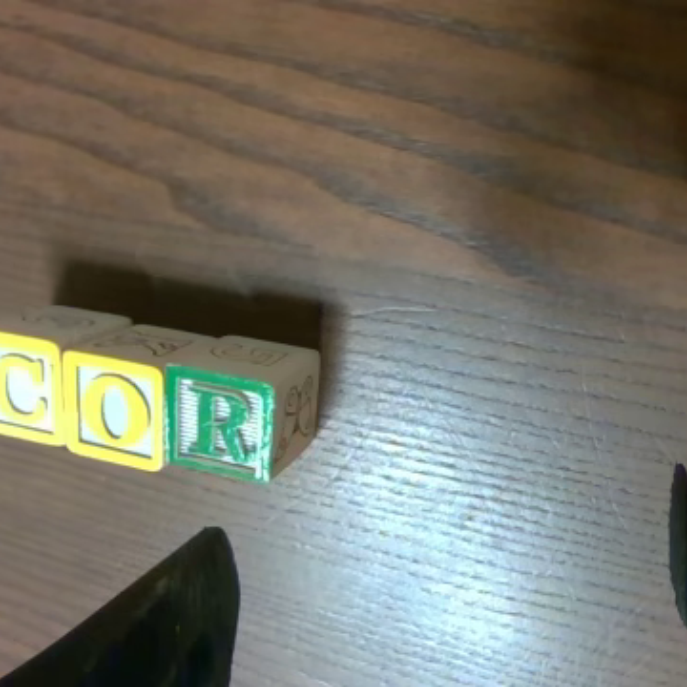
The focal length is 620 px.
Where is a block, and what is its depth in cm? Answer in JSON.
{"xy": [243, 380], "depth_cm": 15.1}
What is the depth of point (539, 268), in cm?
16.0
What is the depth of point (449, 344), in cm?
17.0
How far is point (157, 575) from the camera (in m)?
0.076
